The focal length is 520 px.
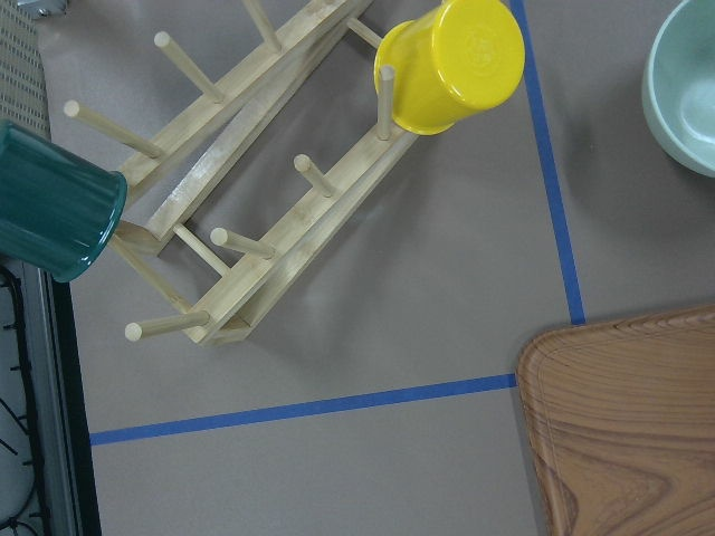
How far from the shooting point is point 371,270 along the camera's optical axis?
40.5 cm

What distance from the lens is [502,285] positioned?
15.41 inches

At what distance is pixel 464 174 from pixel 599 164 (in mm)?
100

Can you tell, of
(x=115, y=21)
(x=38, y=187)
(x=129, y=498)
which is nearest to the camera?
(x=38, y=187)

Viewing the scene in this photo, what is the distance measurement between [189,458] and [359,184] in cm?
25.5

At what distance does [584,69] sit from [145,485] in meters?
0.47

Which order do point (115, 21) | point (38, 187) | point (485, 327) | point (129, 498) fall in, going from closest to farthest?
point (38, 187) → point (485, 327) → point (129, 498) → point (115, 21)

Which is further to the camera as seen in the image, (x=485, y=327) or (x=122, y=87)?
(x=122, y=87)

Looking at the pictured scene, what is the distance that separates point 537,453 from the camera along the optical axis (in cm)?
37.0

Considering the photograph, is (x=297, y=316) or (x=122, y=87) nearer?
(x=297, y=316)

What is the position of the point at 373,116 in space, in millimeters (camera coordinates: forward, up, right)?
(413, 123, 12)

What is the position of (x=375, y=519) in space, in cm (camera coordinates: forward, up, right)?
(39.1, -18.7, 1.3)

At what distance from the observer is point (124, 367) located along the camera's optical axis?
0.43 m

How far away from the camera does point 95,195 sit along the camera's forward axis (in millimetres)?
291

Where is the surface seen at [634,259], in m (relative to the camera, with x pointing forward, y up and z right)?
(0.381, 0.008, 0.202)

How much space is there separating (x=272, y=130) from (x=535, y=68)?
0.695ft

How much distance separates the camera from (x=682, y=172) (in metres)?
0.38

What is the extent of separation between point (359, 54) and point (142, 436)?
1.164 feet

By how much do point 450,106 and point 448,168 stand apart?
0.320ft

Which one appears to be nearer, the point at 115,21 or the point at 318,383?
the point at 318,383

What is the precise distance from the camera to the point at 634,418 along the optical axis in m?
0.36

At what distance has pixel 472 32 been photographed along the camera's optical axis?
0.29 m

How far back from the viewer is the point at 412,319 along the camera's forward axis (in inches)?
15.68
